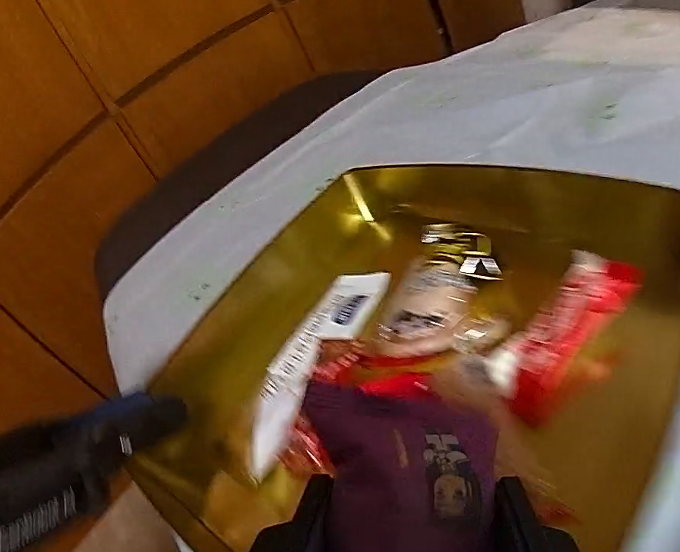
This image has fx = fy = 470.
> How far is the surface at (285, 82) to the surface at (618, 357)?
The distance is about 89.9 cm.
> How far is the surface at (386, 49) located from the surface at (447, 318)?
Roughly 99.1 cm.
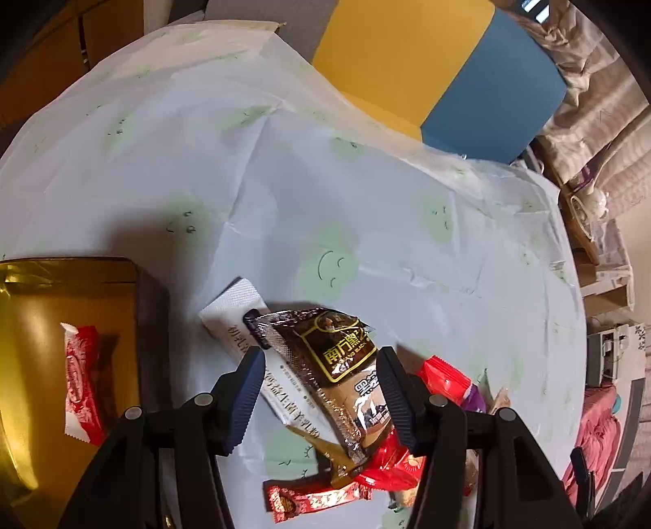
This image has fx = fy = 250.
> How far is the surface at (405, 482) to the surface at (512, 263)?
The distance is about 32.8 cm.
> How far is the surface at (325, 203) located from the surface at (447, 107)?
Roughly 67.5 cm.
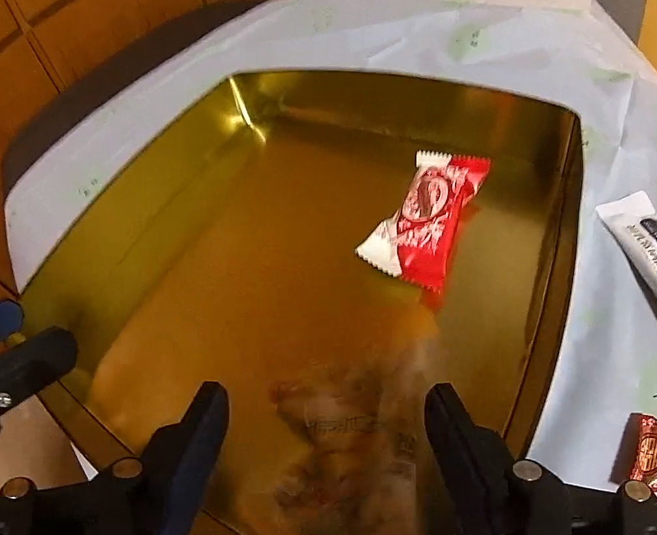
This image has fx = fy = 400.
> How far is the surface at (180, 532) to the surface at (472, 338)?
The distance is about 15.8 cm.
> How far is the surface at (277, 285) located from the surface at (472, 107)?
Roughly 16.6 cm.
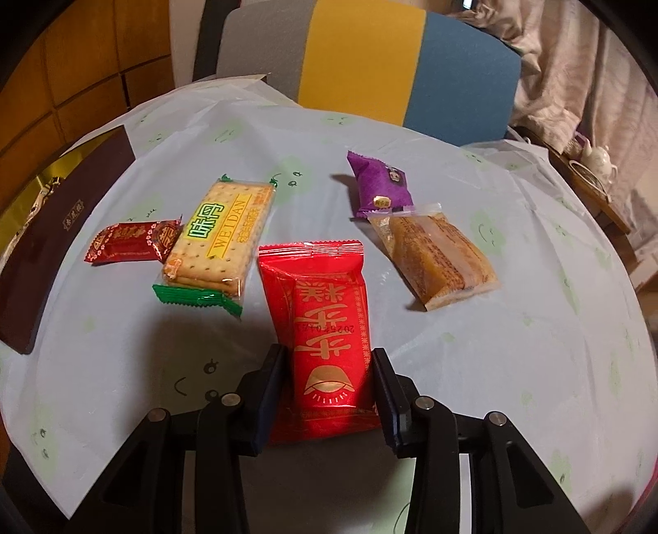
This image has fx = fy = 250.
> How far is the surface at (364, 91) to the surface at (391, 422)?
The distance is about 91.8 cm.
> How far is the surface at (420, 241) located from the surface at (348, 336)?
Roughly 8.3 cm.
